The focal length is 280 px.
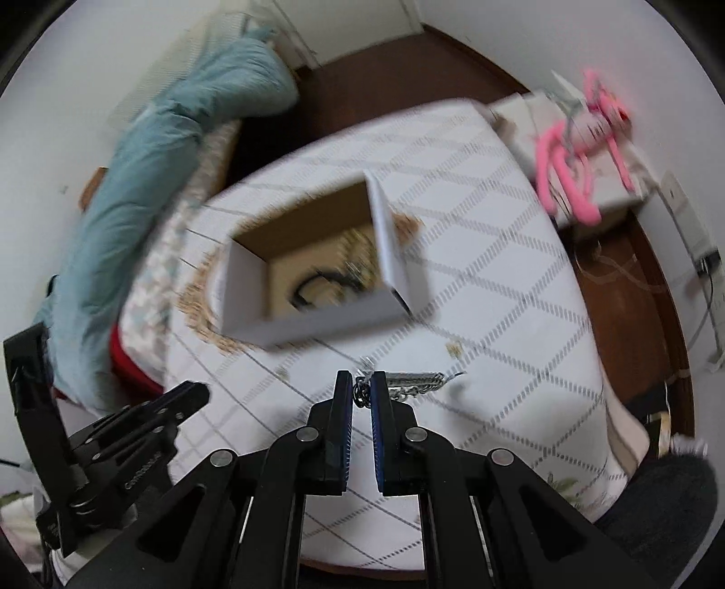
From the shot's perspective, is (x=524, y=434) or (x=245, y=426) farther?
(x=245, y=426)

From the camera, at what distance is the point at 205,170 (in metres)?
0.581

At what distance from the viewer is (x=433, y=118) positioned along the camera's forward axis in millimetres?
326

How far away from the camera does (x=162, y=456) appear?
10.7 cm

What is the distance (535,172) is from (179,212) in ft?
2.655

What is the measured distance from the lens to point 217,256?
401 millimetres

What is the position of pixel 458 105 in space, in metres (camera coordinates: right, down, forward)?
(0.145, -0.301, 0.318)

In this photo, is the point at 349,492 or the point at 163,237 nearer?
the point at 349,492

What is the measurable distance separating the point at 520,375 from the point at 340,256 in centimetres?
21.5

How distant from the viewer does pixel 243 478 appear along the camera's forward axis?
0.061 metres

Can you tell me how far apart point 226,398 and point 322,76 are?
2006 mm

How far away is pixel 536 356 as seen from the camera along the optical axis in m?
0.201

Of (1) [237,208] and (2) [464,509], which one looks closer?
(2) [464,509]

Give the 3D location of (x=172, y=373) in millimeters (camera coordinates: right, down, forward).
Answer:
(-303, 105, 367)

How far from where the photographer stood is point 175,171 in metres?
0.490

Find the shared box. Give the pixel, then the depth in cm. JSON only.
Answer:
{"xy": [317, 272], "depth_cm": 27.8}

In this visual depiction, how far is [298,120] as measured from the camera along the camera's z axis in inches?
49.43
